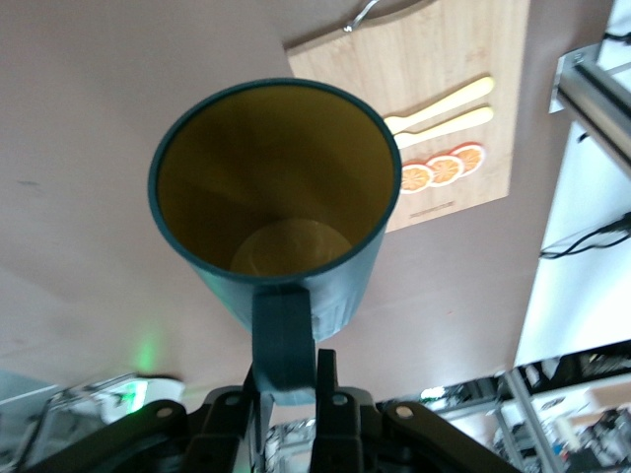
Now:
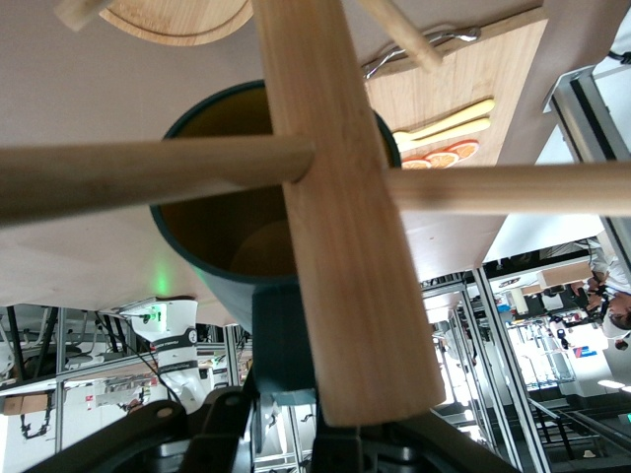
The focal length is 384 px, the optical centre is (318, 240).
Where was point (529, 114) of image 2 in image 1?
[536, 116]
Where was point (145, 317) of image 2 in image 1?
[119, 398]
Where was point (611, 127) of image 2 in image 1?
out of view
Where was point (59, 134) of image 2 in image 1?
[27, 85]
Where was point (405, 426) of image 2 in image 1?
on the gripper
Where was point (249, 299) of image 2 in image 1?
on the gripper
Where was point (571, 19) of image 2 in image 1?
out of view
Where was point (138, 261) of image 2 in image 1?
[114, 306]
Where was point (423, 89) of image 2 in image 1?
[411, 53]
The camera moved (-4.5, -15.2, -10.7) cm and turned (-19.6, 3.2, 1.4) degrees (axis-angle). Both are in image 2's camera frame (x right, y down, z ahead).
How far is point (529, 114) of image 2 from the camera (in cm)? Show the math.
Same point in image 1: (536, 116)
Lens distortion: small
Corrected for the turn = (536, 116) rotated by (19.6, -3.2, -1.4) degrees = (542, -53)
Parallax in y = -53 - 114 = -167 px
Pixels from centre = -53 - 240 = -293 px
Depth = (focal length × move down - pixels from centre × move ahead) / parallax = (384 × (-15.2) - (-293) × (-10.7)) / (-167) = (-5836.8 - 3135.1) / (-167) = -8971.9 / (-167) = 53.7 cm
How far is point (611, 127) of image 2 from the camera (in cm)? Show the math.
Same point in image 1: out of view, so can't triangulate
Estimated depth ≈ 44.5 cm
